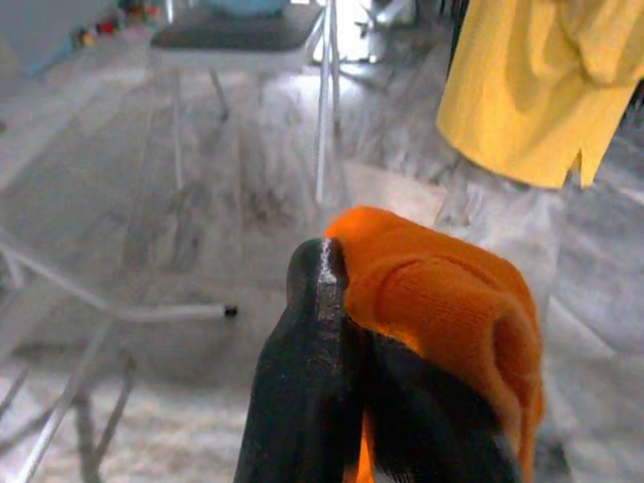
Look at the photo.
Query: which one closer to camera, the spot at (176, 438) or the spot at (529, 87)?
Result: The spot at (176, 438)
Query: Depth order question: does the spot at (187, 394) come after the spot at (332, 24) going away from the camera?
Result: No
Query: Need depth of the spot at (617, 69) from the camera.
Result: 0.751 m
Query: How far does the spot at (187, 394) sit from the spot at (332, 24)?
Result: 0.881 m
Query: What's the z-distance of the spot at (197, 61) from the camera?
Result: 0.846 m
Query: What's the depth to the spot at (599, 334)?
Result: 0.858 m
